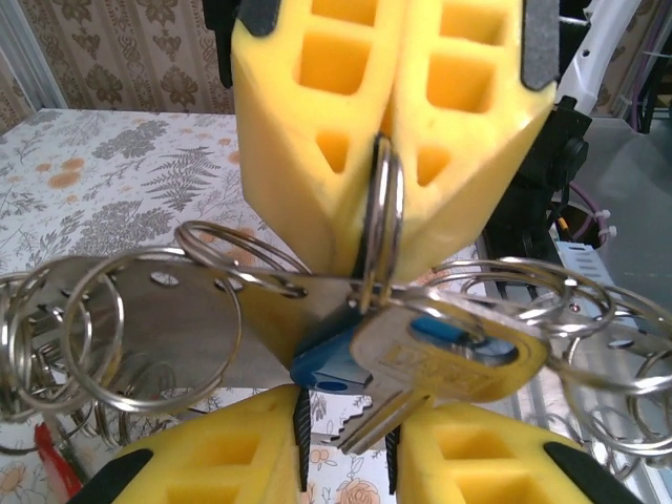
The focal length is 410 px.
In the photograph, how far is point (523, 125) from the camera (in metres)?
0.060

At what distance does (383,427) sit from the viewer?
80 mm

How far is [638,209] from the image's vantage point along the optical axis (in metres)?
0.493

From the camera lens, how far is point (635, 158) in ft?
1.902

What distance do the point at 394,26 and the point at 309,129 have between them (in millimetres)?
23

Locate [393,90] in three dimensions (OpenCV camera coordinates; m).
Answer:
(0.008, -0.024, 0.061)

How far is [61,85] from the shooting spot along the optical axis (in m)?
0.747

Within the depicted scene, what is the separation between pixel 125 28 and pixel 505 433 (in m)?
0.812

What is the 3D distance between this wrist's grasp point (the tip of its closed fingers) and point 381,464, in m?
0.223

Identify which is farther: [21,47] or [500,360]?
[21,47]

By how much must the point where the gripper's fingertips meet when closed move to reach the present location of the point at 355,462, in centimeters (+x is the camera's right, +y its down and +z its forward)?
(0.9, 11.3, 19.1)

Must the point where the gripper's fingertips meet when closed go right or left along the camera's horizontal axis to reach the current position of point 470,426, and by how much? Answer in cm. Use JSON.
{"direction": "right", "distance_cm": 2.1}

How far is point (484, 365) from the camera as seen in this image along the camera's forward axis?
6.3 centimetres

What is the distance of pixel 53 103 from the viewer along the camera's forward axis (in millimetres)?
751

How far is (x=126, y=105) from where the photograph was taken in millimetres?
760

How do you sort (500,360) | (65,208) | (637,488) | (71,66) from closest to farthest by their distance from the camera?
(500,360), (637,488), (65,208), (71,66)

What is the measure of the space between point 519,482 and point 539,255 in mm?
412

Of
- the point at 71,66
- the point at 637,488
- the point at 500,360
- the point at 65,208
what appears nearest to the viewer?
the point at 500,360

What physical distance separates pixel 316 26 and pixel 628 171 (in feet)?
2.090

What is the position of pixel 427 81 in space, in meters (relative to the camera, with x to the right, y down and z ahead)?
(0.014, -0.027, 0.065)

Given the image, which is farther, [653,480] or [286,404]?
[653,480]

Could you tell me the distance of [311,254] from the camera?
6.5 cm

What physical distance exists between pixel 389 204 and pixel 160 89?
0.807 meters

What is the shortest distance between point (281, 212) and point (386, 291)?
23 mm

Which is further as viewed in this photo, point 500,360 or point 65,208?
point 65,208

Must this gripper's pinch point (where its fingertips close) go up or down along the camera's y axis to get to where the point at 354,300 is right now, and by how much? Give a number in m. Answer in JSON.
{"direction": "up", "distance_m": 0.027}

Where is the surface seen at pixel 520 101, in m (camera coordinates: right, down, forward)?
(0.027, -0.023, 0.061)
